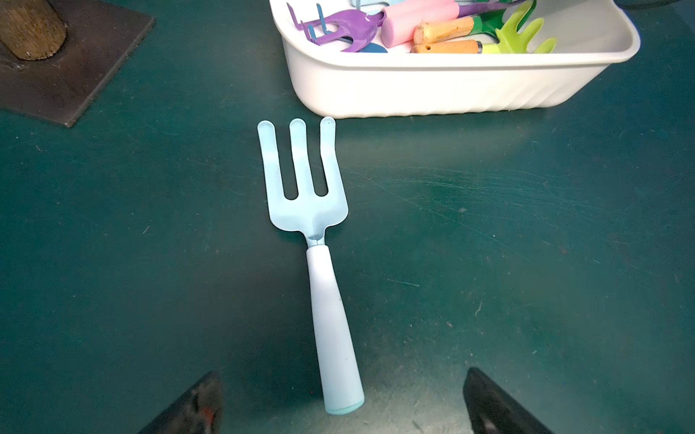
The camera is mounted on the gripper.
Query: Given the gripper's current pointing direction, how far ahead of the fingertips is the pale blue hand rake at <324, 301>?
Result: 6.2cm
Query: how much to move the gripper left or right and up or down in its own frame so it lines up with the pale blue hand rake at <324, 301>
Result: 1.3cm to the left; 2.5cm down
